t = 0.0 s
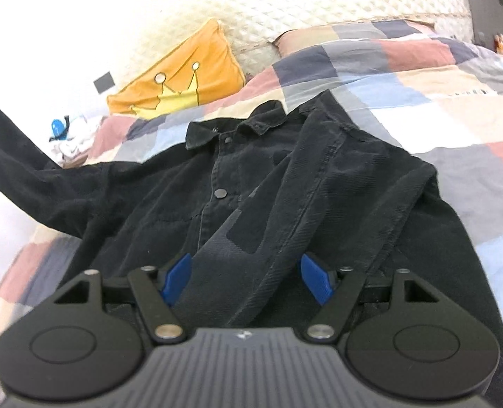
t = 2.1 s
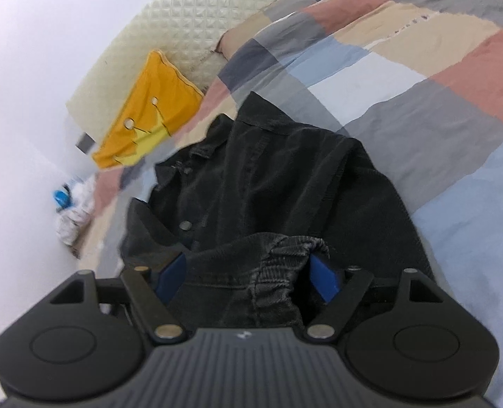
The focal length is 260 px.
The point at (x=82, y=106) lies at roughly 105.3 centimeters from the camera.
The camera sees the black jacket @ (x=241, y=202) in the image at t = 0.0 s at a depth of 30.5 centimeters.
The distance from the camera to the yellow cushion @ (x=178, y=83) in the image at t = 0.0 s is 88.6 centimeters.
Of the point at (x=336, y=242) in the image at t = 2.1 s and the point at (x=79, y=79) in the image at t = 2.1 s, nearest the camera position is the point at (x=336, y=242) in the image at t = 2.1 s.
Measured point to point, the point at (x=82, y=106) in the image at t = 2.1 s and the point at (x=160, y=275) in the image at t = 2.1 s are 138.2 centimeters apart.
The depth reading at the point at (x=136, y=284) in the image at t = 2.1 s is 7.8 centimeters.
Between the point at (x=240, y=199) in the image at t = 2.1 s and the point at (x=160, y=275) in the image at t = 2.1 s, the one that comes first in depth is the point at (x=160, y=275) in the image at t = 2.1 s.
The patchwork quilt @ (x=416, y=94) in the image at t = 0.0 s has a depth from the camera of 46.8 centimeters.
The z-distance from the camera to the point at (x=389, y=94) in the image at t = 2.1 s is 31.0 centimeters.
